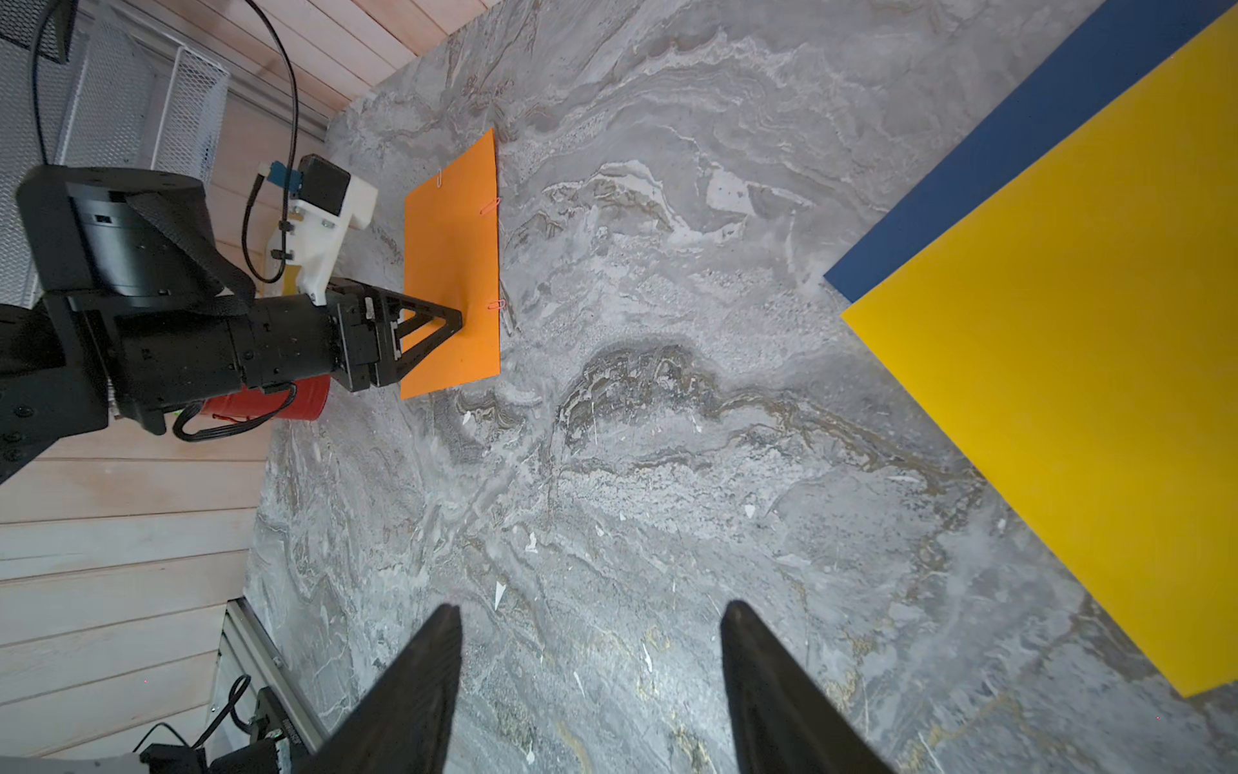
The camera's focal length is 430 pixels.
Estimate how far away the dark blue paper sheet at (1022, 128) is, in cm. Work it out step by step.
True span: about 2.7 cm
Edges: (1001, 101), (1043, 155)
Span in the image = sqrt((1043 - 1001)^2 + (155 - 101)^2) = 68 px
Depth = focal length * true span / span in the image = 430 * 2.7 / 68 = 17.1 cm
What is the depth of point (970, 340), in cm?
17.4
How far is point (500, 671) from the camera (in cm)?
31.3
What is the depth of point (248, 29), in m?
0.518
